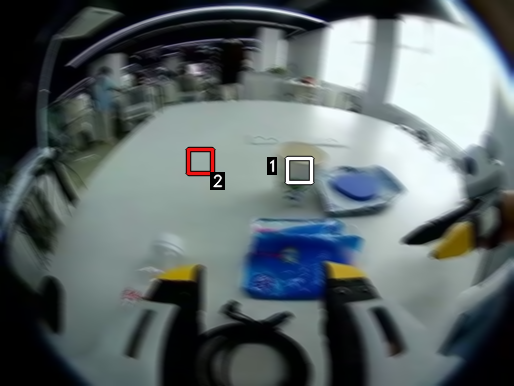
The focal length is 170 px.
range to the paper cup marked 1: 21.0 cm.
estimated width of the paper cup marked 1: 6.0 cm.
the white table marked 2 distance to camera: 34.3 cm.
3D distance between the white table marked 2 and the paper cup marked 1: 22.5 cm.
